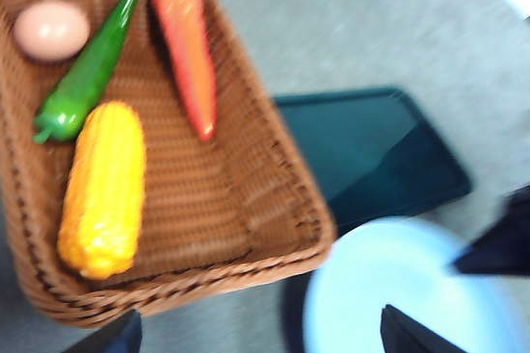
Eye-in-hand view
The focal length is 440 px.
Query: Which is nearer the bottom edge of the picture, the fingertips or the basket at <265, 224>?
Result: The fingertips
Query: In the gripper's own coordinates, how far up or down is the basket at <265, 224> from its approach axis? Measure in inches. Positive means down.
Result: 2
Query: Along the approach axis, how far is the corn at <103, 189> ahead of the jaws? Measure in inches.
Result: 6
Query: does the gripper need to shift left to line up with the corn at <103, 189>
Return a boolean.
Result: True
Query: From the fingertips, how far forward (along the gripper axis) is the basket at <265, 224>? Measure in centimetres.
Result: 21
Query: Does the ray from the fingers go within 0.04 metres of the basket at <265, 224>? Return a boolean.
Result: False
